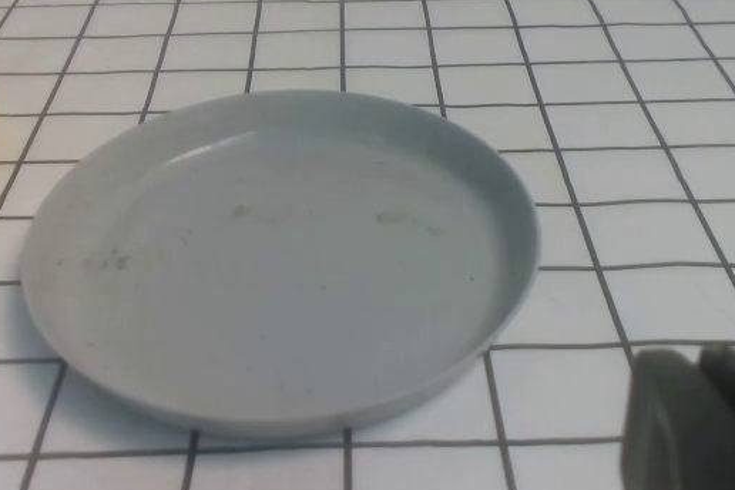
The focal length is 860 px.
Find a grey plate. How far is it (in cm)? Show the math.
Position in the image: (279, 254)
Edges: (20, 264), (537, 264)
Span in pixels = 537 - 20 = 517 px
Physical span ≈ 18.7 cm
Depth = focal length · physical span / span in pixels = 860 · 18.7 / 517 = 31.1 cm
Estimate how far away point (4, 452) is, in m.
0.28
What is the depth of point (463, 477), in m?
0.27
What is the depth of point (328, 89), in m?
0.44
